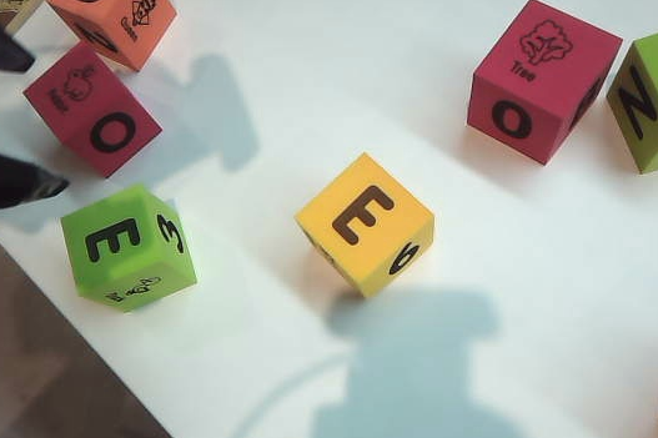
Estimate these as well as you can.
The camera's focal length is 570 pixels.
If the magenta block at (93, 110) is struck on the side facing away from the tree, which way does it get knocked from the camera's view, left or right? Right
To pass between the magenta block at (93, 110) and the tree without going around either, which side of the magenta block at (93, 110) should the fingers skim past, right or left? Right
